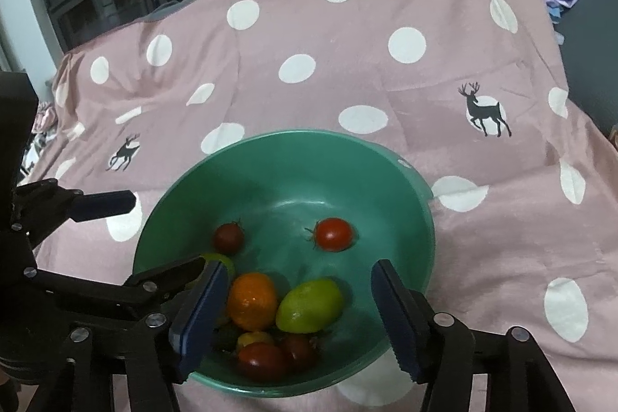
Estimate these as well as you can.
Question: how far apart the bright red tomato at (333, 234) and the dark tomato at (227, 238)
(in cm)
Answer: 9.4 cm.

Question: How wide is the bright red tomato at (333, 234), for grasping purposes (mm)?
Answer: 36 mm.

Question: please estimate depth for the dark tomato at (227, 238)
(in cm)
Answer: 24.5 cm.

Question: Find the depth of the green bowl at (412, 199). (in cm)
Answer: 17.8 cm.

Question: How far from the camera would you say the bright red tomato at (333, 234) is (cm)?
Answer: 22.9 cm.

